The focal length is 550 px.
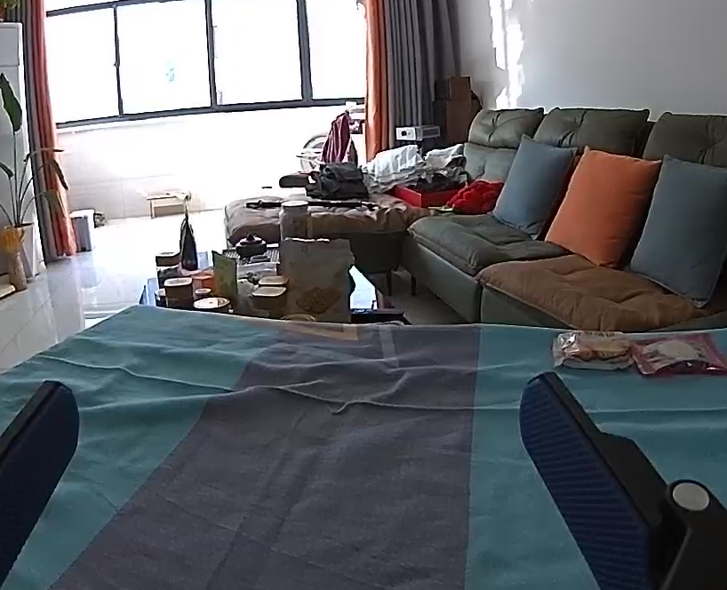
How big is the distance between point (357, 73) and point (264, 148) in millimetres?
1166

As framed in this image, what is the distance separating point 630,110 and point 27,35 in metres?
3.666

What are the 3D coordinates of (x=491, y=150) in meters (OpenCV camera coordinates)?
(0.711, -0.767, 2.846)

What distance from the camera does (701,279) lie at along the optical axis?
1.315m

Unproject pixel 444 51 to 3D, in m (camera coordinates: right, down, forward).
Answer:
(0.644, -1.784, 3.758)

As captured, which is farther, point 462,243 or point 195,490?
point 462,243

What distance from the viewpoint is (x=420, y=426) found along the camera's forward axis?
0.330 metres

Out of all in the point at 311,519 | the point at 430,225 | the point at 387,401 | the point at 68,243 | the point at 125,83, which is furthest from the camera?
the point at 125,83

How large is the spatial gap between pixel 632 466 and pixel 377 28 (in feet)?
13.063

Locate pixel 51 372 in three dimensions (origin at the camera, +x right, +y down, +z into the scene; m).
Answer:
(-0.242, 0.067, 0.377)

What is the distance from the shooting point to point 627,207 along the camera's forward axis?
1665 mm

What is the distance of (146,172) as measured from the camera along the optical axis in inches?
184.46

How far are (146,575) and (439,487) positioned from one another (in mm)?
150

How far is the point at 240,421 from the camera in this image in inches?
13.04

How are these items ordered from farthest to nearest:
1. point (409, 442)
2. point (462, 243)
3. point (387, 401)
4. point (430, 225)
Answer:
1. point (430, 225)
2. point (462, 243)
3. point (387, 401)
4. point (409, 442)

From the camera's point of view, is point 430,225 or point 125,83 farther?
point 125,83

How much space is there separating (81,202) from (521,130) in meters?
3.837

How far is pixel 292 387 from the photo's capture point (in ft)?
1.215

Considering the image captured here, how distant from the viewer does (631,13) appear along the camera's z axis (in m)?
1.954

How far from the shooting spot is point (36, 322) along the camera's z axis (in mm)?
2416

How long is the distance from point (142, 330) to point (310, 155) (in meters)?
4.508

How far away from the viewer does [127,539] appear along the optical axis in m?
0.223

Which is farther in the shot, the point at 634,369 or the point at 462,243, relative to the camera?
the point at 462,243
